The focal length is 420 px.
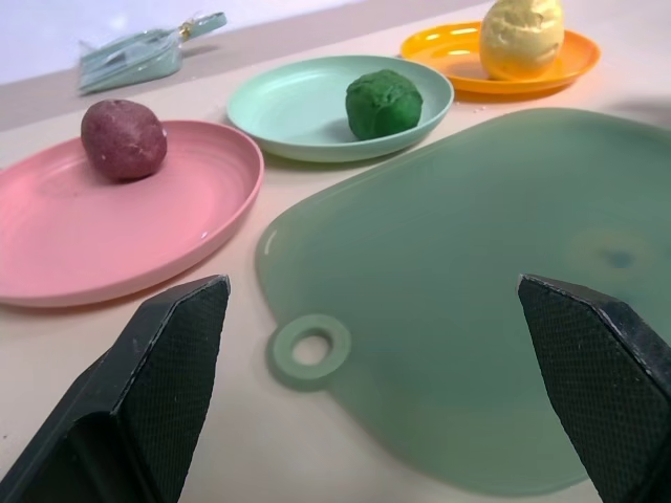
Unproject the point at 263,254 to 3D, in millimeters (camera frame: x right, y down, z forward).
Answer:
(-41, 1, 239)

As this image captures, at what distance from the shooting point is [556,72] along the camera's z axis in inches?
15.28

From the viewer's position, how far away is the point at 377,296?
206mm

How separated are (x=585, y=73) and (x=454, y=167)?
232 mm

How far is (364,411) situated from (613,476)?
103mm

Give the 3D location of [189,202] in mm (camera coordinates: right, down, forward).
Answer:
(-100, -34, 286)

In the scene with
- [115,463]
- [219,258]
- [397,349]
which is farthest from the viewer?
[219,258]

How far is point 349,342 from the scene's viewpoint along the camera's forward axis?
0.610 feet

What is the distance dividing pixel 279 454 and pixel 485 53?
38.4 cm

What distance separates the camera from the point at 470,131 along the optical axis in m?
0.334

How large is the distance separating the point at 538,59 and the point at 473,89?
2.35 inches

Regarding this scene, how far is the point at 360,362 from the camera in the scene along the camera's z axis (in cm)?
17.8

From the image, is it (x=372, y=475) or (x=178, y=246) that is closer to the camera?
(x=372, y=475)

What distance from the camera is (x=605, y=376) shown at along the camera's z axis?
69 millimetres

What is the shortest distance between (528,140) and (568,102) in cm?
9.1

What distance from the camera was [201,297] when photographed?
0.086 m

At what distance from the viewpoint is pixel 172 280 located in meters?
0.230

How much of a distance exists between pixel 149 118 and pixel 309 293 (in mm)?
195

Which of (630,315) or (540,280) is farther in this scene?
(540,280)

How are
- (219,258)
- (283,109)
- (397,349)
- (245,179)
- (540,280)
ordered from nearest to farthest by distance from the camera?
(540,280), (397,349), (219,258), (245,179), (283,109)

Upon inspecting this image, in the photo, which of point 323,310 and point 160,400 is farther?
point 323,310

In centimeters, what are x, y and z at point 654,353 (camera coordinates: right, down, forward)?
(5.0, 1.6, 6.4)

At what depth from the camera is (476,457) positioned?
14.4 cm
